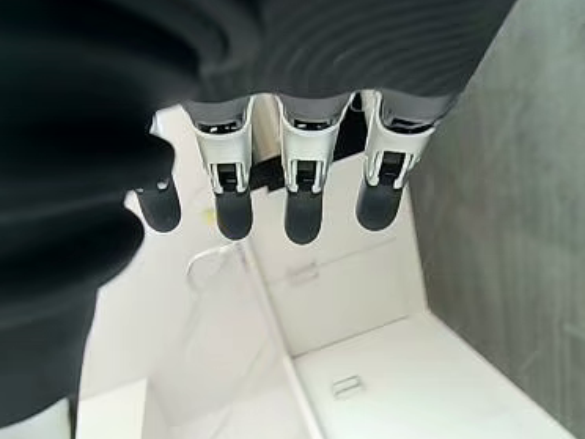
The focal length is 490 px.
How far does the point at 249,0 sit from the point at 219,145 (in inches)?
3.08

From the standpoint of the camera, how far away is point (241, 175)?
161mm

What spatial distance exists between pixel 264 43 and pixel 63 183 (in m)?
0.04

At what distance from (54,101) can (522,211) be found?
5.112 ft

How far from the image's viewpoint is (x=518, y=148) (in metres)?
1.42

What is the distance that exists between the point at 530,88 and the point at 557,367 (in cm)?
79.3

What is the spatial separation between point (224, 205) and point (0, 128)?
13.6 cm

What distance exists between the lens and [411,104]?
0.441 feet

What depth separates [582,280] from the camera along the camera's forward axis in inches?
50.35

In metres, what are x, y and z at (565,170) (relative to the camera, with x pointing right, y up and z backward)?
(0.645, 0.108, -1.255)

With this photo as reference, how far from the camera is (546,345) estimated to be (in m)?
1.50

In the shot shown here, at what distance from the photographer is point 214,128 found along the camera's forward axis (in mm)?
142

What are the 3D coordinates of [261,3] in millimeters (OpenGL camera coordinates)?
(-4, 28, -70)

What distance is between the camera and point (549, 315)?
4.740 ft

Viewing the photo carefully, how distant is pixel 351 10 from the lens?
79 millimetres

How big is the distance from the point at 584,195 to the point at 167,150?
4.364 ft

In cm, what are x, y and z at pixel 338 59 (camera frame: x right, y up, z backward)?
(0.8, 2.7, -9.1)

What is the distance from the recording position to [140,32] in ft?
0.17
